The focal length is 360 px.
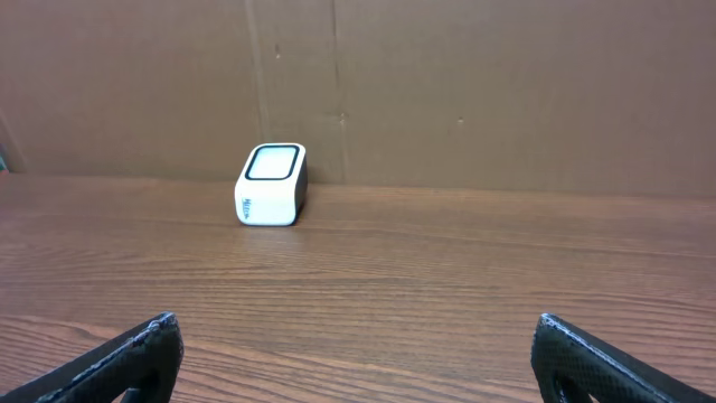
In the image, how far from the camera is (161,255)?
0.474 meters

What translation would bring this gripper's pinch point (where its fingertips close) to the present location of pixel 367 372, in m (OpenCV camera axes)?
(0.011, 0.108, 0.205)

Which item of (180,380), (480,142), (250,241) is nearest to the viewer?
(180,380)

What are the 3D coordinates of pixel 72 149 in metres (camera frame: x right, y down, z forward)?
(-0.623, -0.111, 0.792)

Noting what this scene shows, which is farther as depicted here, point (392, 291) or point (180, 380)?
point (392, 291)

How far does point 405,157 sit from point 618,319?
373 mm

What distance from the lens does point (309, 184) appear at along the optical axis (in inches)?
26.50

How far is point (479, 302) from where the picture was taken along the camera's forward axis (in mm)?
367

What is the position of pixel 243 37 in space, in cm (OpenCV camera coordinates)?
(-18.4, -26.8, 59.6)

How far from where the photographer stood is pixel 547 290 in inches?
14.85

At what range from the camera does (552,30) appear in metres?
0.495

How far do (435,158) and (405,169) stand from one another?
0.179 ft

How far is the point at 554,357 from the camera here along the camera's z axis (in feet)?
0.273

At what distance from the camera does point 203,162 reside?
0.720m

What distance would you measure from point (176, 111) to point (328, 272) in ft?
1.564

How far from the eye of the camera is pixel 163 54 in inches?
25.33

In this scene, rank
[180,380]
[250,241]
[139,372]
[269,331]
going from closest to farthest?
[139,372] → [180,380] → [269,331] → [250,241]

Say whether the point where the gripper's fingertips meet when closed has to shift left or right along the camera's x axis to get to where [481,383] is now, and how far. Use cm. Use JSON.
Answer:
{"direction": "right", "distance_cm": 10.1}

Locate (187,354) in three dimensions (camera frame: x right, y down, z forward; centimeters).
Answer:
(-15.1, 14.0, 32.6)

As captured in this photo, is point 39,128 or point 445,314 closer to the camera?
point 445,314

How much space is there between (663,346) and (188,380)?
403mm

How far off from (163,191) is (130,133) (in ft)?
0.554

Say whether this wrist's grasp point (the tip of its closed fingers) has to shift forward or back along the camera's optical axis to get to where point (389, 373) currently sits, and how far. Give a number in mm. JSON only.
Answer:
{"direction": "forward", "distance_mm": 202}

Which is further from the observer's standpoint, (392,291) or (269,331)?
(392,291)

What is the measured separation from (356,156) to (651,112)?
440 millimetres

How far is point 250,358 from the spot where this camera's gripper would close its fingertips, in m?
0.262

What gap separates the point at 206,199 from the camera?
2.058 feet
